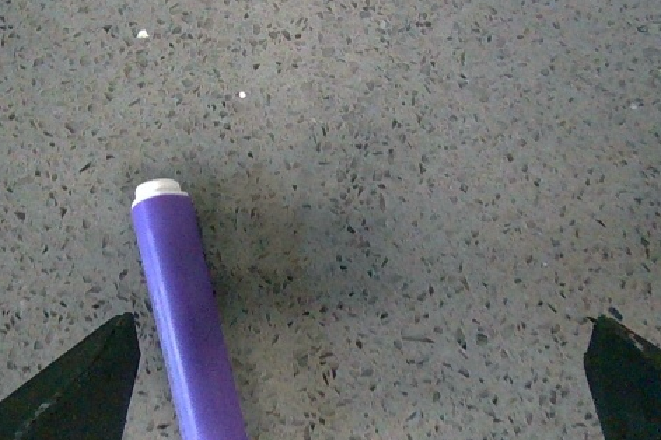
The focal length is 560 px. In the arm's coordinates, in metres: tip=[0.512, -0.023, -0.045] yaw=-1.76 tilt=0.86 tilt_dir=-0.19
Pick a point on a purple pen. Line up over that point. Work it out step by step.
Purple pen: pixel (188, 318)
Where the gripper would land: (336, 362)
Gap right in the image ≈ -0.037 m
Gap up in the image ≈ 0.009 m
Image right, in the arm's axes = (cos(yaw), sin(yaw)) = (cos(-1.76), sin(-1.76)) = (-0.188, -0.982)
Image up, in the arm's axes = (-sin(yaw), cos(yaw)) = (0.982, -0.188)
Move = gap right × image right + gap up × image up = -0.037 × (-0.188, -0.982) + 0.009 × (0.982, -0.188) = (0.016, 0.035) m
New position = tip + move = (0.512, -0.023) + (0.016, 0.035) = (0.528, 0.012) m
Length of the move = √(0.016² + 0.035²) = 0.038 m
Lined up already (within 0.02 m)? 0.038 ≥ 0.02, so no
